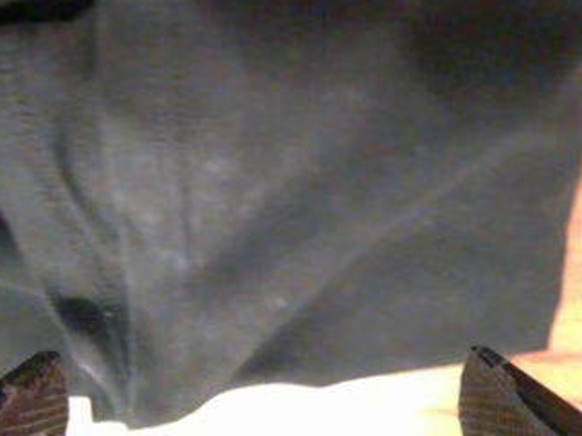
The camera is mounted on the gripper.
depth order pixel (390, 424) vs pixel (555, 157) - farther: pixel (390, 424)
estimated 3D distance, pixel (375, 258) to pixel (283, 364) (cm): 5.2
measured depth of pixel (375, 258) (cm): 20.1
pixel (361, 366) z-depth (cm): 21.8
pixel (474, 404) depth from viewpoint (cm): 9.1
